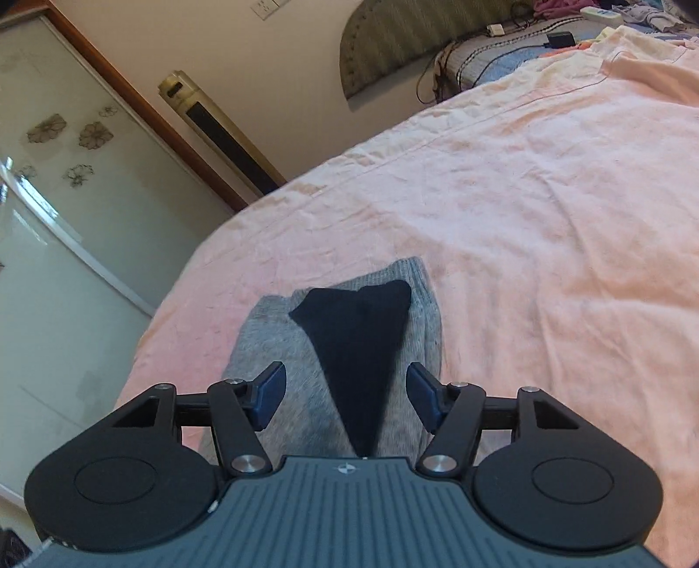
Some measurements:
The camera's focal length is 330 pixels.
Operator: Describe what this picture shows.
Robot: A black two-fingered gripper is in front of a grey and black piece of knit fabric lying on a pale pink sheet, with a wall and more bedding in the background.
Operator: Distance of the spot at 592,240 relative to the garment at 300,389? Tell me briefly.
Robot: approx 22 centimeters
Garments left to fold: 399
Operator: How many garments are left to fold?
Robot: 399 garments
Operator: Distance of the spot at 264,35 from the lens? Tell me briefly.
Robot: I'd estimate 92 centimeters.
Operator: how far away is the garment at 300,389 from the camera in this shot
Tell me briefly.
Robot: Estimated at 21 centimeters.
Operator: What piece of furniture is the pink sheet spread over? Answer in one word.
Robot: Bed
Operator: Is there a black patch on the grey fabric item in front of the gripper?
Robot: Yes, the grey fabric item has a black section on it.
